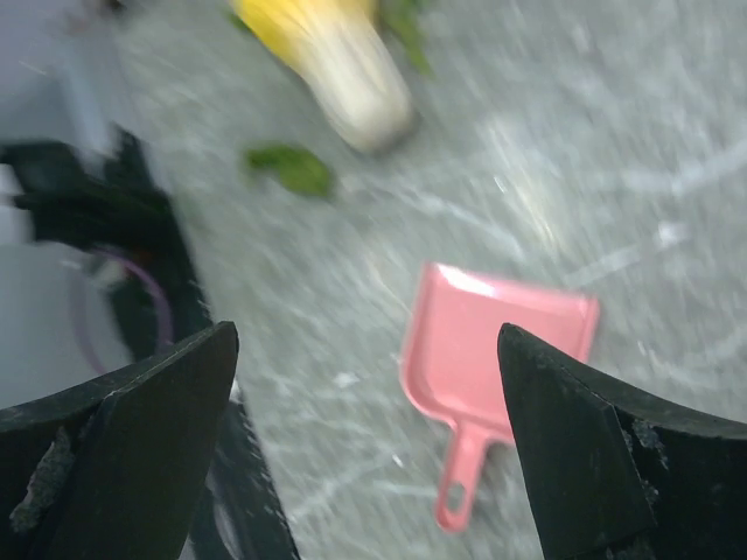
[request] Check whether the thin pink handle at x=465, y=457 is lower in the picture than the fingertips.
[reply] yes
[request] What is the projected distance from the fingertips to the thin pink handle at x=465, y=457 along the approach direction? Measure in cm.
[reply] 4.2 centimetres
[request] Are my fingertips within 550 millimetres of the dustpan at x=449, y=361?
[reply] yes
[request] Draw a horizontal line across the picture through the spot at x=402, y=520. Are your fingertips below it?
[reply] no
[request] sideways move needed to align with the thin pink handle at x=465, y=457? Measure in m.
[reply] right by 0.071 metres
